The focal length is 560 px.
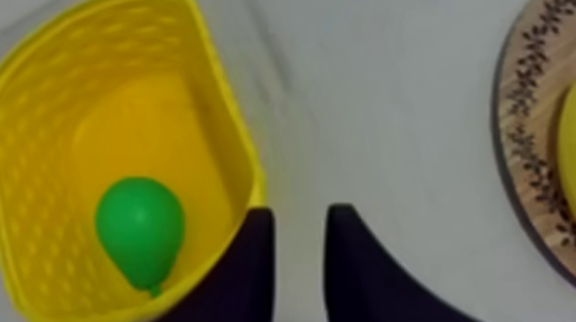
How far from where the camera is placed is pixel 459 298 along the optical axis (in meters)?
0.39

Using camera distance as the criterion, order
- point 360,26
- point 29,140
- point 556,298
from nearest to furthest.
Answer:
point 556,298 < point 29,140 < point 360,26

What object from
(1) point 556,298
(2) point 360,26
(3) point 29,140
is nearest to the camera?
(1) point 556,298

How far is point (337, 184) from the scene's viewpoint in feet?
1.42

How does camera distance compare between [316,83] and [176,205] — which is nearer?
[176,205]

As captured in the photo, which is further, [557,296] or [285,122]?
[285,122]

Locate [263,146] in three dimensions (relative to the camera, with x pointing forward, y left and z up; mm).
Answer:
(455, 20, 12)

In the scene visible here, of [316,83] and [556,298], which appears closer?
[556,298]

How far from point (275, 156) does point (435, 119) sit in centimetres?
13.2

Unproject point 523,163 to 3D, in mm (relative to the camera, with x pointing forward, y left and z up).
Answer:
(395, -177, -4)

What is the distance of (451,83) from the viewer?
0.44 m

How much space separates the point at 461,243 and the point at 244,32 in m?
0.26

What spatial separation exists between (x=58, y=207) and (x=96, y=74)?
11.4 cm

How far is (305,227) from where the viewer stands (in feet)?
1.41

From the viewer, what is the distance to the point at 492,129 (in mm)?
419

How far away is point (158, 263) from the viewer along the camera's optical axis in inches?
15.71

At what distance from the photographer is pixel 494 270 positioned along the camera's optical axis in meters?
0.39

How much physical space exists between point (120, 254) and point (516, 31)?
1.170 ft

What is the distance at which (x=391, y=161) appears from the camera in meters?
0.43

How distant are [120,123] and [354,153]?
19.8 centimetres

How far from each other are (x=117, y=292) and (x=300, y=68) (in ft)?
0.78

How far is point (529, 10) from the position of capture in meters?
0.42

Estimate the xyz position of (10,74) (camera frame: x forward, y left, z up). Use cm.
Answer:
(37.9, 20.9, 6.2)
